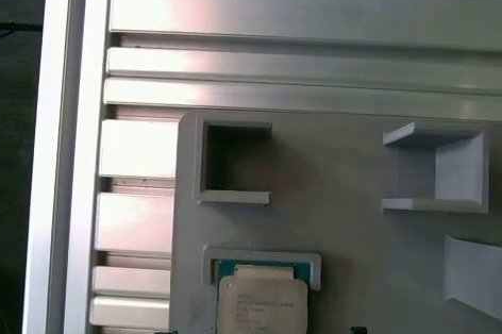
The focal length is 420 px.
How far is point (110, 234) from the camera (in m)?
0.227
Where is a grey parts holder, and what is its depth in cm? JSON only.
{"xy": [442, 167], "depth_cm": 21.1}
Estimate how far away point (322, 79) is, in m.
0.229
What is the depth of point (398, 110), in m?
0.226
